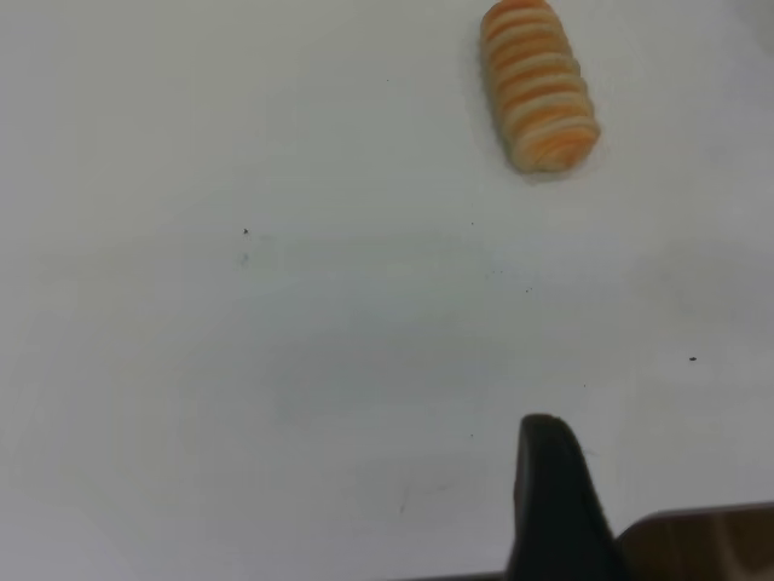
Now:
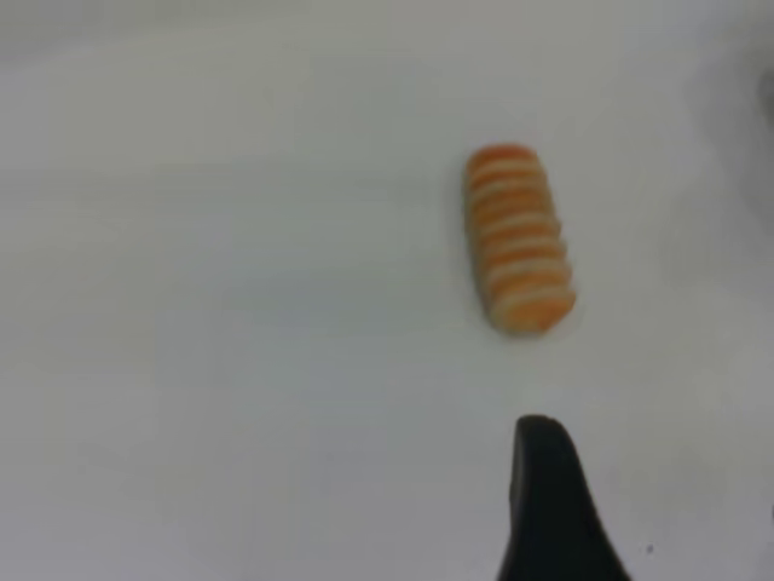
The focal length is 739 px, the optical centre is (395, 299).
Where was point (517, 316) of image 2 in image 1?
[539, 151]
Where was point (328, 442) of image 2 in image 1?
[357, 283]
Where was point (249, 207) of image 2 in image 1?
[267, 78]
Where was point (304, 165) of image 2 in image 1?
[318, 37]
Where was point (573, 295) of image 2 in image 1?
[598, 129]
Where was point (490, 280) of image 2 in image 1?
[509, 121]
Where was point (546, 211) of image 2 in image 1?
[563, 52]
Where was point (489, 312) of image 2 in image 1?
[511, 157]
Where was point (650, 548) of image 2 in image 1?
[688, 364]
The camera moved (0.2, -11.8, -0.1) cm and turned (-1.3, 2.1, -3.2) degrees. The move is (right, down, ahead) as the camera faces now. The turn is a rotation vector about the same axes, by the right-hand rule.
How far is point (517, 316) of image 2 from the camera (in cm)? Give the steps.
In image 1: (539, 151)
Lens distortion: small
With the camera's turn undone = (539, 151) rotated by (1.3, -2.1, 3.2) degrees = (520, 142)
Shift in y = 142 - 316 = -174 px
Pixels from centre = 142 - 299 = -157 px
Depth = (focal length * move down - pixels from centre * move ahead) / shift = (739 * (-11.8) - (-157) * (-0.1)) / (-174) = (-8720.2 - 15.7) / (-174) = -8735.9 / (-174) = 50.2 cm
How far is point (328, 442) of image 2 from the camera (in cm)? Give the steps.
In image 1: (357, 283)
Lens distortion: small
With the camera's turn undone = (357, 283) rotated by (1.3, -2.1, 3.2) degrees = (331, 263)
Shift in y = 263 - 442 = -179 px
Pixels from centre = 263 - 299 = -36 px
Depth = (focal length * move down - pixels from centre * move ahead) / shift = (739 * (-11.8) - (-36) * (-0.1)) / (-179) = (-8720.2 - 3.6) / (-179) = -8723.8 / (-179) = 48.7 cm
